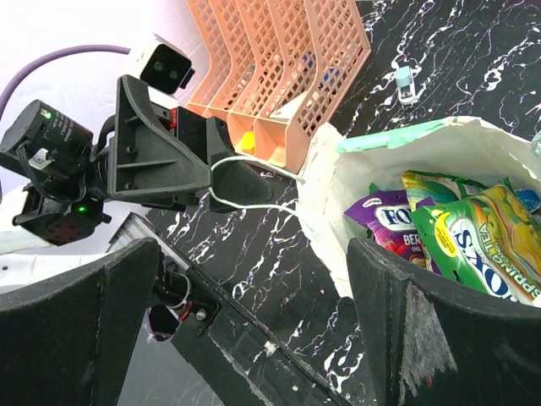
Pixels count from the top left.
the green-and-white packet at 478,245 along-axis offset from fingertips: 6.4 cm.
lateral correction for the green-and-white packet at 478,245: Right.
